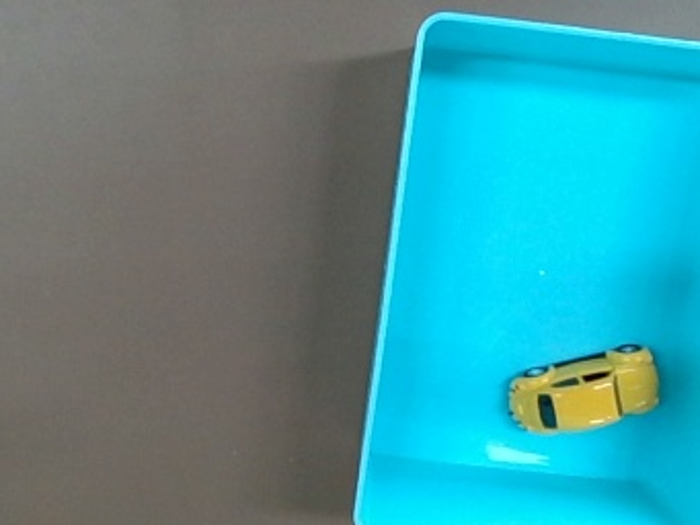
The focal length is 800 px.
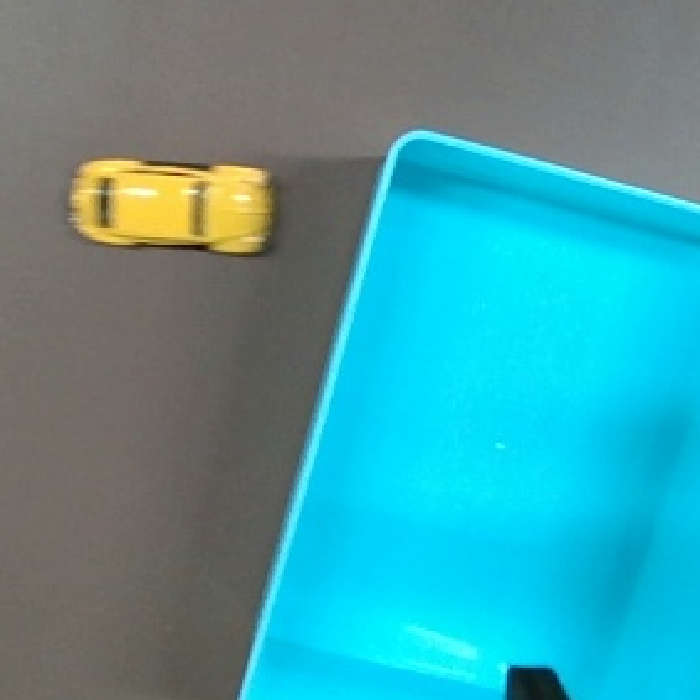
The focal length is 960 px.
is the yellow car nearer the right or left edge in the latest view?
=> left
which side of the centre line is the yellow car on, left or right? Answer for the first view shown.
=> right
